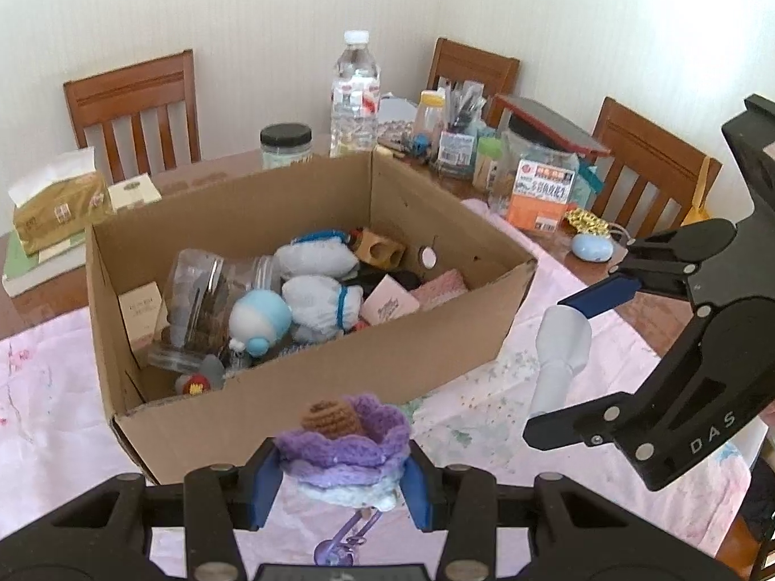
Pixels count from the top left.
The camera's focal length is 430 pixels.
**Question:** Rebuilding this photo as paper cutout layers, should the white bottle located at (357,83) be placed behind the blue-and-white plush toy?
**Answer:** Yes

**Question:** To keep the blue-and-white plush toy in view, which half of the photo should you cover, the left or right?
**Answer:** Right

